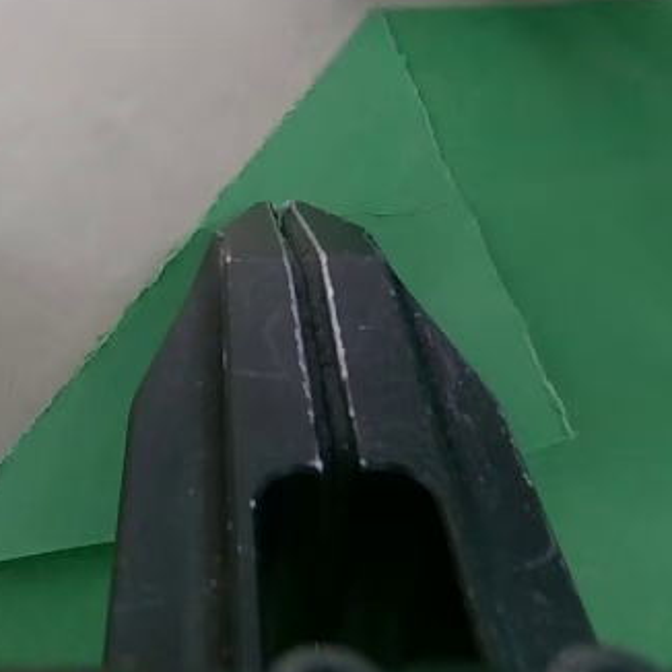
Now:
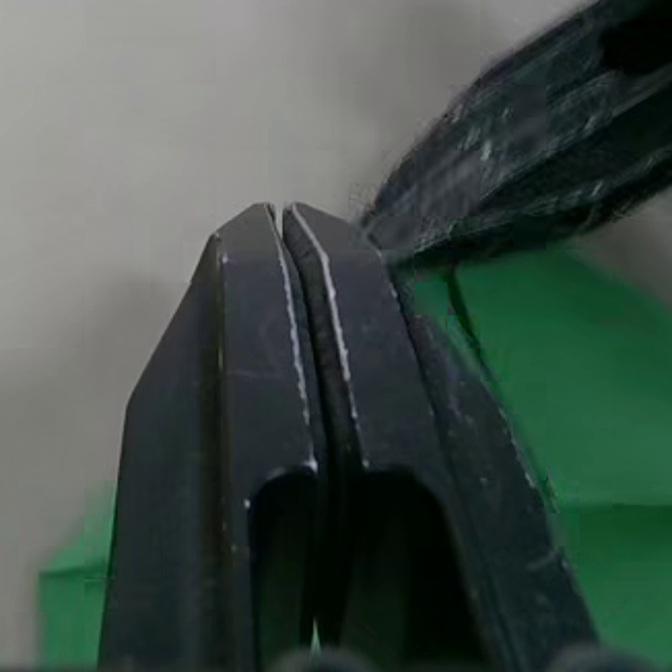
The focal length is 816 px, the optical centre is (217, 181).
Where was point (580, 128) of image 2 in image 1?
moved
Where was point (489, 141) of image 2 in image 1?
moved
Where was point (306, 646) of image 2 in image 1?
on the gripper
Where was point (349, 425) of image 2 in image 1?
on the gripper
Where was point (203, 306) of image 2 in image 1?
on the gripper
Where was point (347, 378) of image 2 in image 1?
on the gripper
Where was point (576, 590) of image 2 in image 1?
on the gripper
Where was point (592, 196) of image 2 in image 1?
moved
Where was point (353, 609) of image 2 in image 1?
on the gripper
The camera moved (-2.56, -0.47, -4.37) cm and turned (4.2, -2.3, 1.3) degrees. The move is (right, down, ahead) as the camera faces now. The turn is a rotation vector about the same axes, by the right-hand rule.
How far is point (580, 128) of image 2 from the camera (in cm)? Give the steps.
Match in image 1: it moved, so can't triangulate
Estimated depth ≈ 13.3 cm
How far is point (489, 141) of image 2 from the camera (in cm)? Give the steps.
Match in image 1: it moved, so can't triangulate
Estimated depth ≈ 13.8 cm
